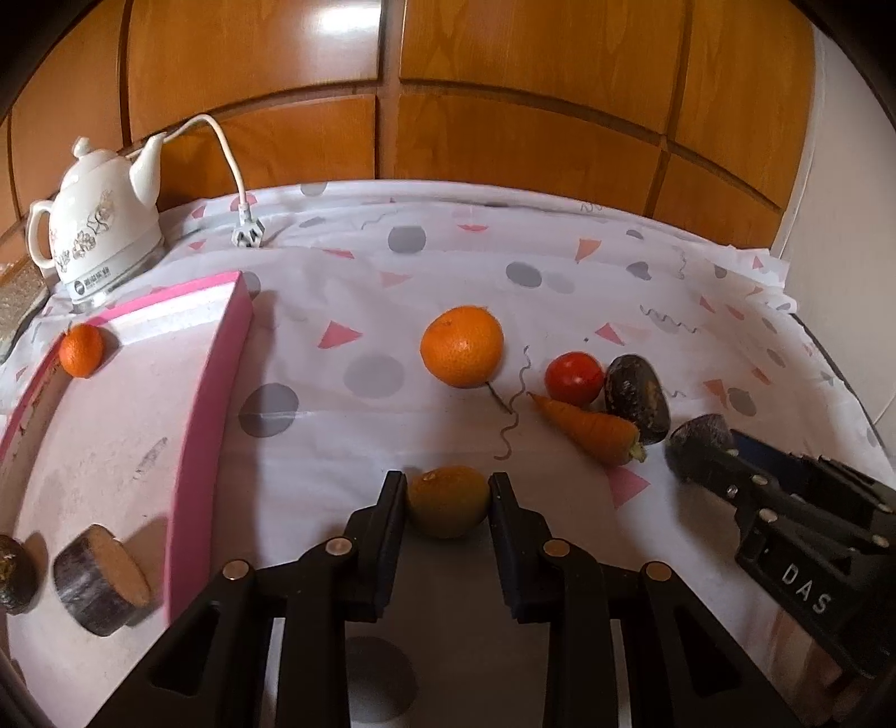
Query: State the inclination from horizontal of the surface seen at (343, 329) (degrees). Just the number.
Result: 0
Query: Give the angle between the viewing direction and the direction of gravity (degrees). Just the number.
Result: 49
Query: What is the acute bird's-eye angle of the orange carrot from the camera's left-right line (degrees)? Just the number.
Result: 50
